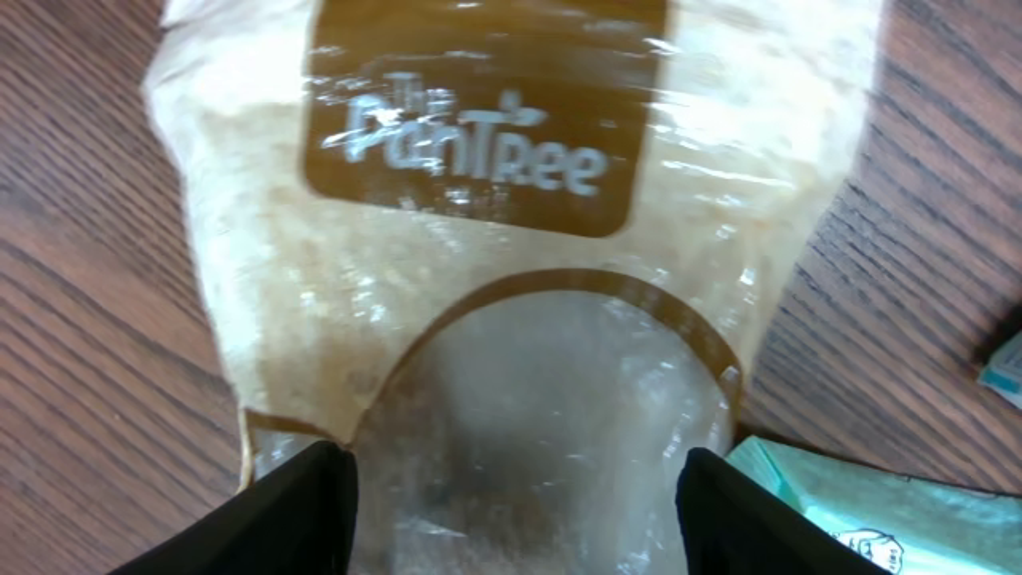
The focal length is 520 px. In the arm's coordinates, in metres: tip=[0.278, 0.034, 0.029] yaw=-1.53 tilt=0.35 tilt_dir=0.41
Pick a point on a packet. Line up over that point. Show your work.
Packet: pixel (513, 186)
Spot straight below the gripper: (527, 404)
Gap right in the image: about -0.004 m
Gap up in the image: about 0.053 m
Image right, in the arm's axes = (cos(yaw), sin(yaw)) = (cos(-1.53), sin(-1.53)) = (0.041, -0.999)
Image up, in the arm's axes = (-sin(yaw), cos(yaw)) = (0.999, 0.041)
Move = gap right * image right + gap up * image up = -0.004 * (0.041, -0.999) + 0.053 * (0.999, 0.041) = (0.053, 0.006) m
Target = tip + move = (0.278, 0.034) + (0.053, 0.006) = (0.331, 0.040) m
Distance to move = sqrt(0.053^2 + 0.006^2) = 0.053 m
Already lined up (within 0.02 m)? 0.053 >= 0.02, so no
